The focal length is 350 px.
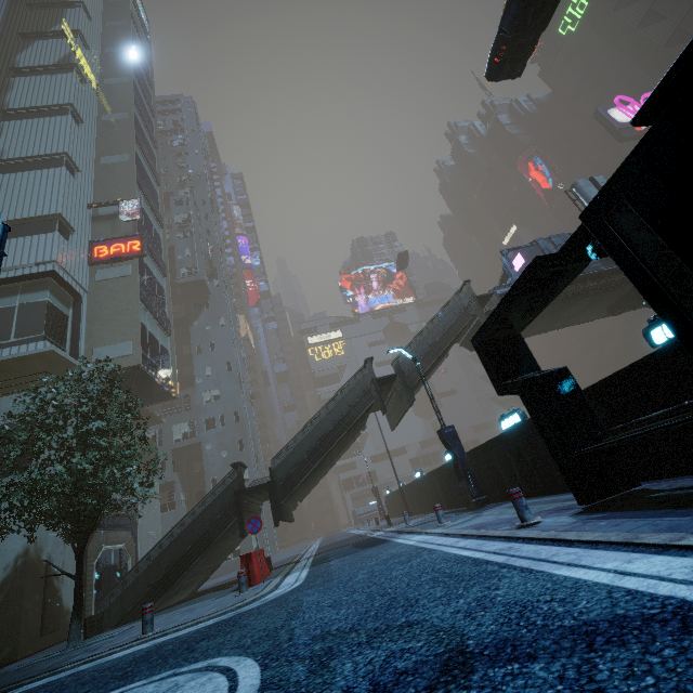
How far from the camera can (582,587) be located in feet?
8.89

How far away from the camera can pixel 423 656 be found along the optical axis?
2412 mm

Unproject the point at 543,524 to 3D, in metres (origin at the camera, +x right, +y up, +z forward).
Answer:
(3.24, -2.94, 5.72)

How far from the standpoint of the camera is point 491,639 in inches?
92.4

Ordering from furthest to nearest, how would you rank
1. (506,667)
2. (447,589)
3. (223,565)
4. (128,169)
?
(223,565) → (128,169) → (447,589) → (506,667)

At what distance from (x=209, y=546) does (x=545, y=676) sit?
14.1 m

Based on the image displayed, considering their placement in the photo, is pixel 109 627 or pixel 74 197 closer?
pixel 109 627

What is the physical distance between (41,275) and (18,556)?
14.1 m

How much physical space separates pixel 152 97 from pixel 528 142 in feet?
239

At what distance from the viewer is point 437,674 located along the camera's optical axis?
212 centimetres

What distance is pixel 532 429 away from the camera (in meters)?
9.81

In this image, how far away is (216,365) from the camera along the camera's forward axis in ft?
128

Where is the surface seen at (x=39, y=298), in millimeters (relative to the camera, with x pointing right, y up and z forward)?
(-16736, 2627, 18891)

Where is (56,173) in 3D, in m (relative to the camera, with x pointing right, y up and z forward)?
(-18.86, 11.25, 22.56)

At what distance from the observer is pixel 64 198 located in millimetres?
21875

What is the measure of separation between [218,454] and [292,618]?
107 feet

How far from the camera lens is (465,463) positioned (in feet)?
42.4

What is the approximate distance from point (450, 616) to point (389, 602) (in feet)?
4.35

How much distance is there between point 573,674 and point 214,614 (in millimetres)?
8135

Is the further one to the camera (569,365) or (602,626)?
(569,365)

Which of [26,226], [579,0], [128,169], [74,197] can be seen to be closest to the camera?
[26,226]

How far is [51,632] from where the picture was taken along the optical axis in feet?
43.7

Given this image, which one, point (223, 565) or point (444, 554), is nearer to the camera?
point (444, 554)
